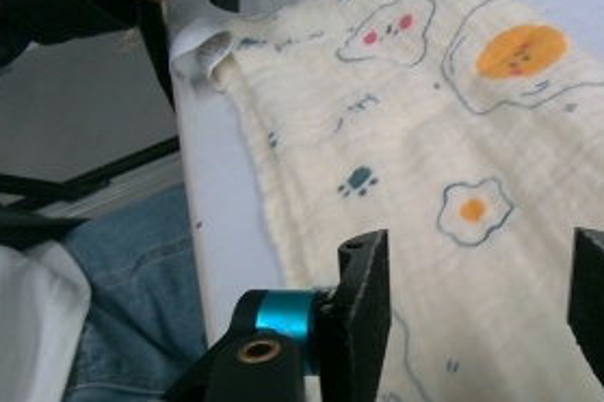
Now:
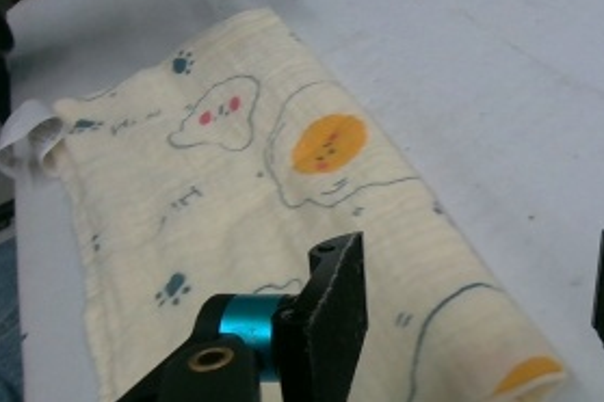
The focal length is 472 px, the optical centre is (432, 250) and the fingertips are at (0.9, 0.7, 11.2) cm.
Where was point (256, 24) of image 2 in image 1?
out of view
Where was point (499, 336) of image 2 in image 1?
out of view
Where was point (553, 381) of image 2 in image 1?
out of view
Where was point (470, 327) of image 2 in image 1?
out of view
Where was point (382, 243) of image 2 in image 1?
out of view
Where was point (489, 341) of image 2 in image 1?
out of view
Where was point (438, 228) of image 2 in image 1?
out of view
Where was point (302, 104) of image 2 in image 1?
[486, 17]
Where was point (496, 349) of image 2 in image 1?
out of view
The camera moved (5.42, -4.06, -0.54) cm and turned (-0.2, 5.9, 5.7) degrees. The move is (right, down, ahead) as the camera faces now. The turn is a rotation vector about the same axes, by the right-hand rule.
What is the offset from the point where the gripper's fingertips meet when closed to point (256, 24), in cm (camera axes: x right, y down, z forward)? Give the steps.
Same point in image 1: out of view, so can't triangulate
Depth by eye ≈ 28.6 cm
Right of the camera = (x - centre x) × depth / focal length = (256 - 432) × 28.6 / 472 = -10.7 cm
Down from the camera = (y - centre y) × depth / focal length = (24 - 250) × 28.6 / 472 = -13.7 cm
From the fingertips = (right, down, depth) - fingertips = (-10.7, -13.7, 28.6) - (0.9, 0.7, 11.2) = (-11.6, -14.4, 17.4) cm
Between the fingers? no
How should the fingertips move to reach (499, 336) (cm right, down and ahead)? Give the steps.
Same point in image 1: out of view, so can't triangulate
Depth by eye ≈ 13.4 cm
Right of the camera = (x - centre x) × depth / focal length = (499 - 432) × 13.4 / 472 = 1.9 cm
Down from the camera = (y - centre y) × depth / focal length = (336 - 250) × 13.4 / 472 = 2.4 cm
From the fingertips = (right, down, depth) - fingertips = (1.9, 2.4, 13.4) - (0.9, 0.7, 11.2) = (1.0, 1.7, 2.2) cm
Between the fingers? no
